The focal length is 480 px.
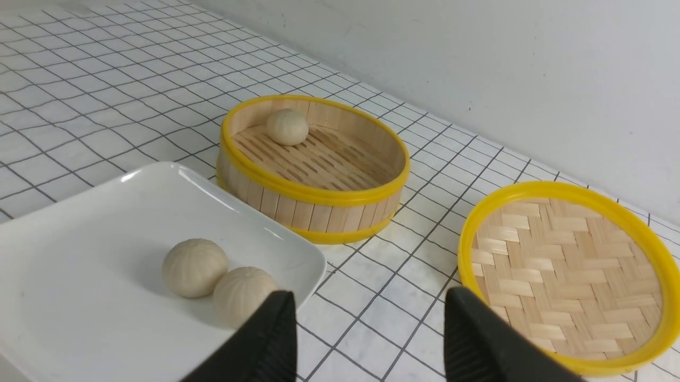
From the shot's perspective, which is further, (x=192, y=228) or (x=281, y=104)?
(x=281, y=104)

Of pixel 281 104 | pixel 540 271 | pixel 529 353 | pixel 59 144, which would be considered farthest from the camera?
pixel 281 104

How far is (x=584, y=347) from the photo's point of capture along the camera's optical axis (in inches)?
17.58

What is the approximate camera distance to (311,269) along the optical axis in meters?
0.453

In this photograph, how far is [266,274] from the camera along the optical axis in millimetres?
402

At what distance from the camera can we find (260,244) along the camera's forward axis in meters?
0.477

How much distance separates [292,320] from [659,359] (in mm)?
499

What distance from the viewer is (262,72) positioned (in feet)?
2.765

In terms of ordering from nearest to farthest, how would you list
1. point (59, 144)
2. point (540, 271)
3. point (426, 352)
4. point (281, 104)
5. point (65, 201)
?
point (426, 352), point (65, 201), point (540, 271), point (59, 144), point (281, 104)

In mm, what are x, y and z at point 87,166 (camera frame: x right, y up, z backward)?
(-288, 36, -531)

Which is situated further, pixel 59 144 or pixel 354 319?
pixel 59 144

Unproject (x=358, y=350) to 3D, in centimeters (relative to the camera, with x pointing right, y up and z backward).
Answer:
(0.7, -12.7, -40.5)

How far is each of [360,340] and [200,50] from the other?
2.168ft

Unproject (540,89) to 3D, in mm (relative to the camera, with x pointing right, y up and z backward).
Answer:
(295, 171, -752)

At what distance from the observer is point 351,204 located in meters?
0.485

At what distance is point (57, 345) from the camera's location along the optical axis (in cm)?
35.1

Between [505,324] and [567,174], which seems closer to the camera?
[505,324]

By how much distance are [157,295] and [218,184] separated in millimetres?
172

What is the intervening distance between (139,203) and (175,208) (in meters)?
0.035

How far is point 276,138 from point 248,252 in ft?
0.599

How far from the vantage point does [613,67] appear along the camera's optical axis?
2.250 ft

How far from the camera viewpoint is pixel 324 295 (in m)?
0.448

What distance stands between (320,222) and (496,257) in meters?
0.185
